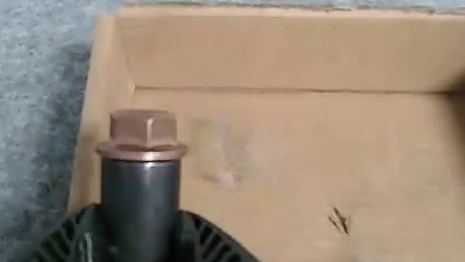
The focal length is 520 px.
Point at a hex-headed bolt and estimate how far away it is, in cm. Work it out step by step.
Pixel: (142, 133)
Edges: (141, 109), (141, 160)
Span in the image = 160 - 109 = 51 px
Physical span ≈ 1.1 cm
Depth = focal length * physical span / span in the image = 520 * 1.1 / 51 = 11.2 cm
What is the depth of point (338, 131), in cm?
19.6
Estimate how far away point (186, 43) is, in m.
0.187
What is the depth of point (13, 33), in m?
0.230
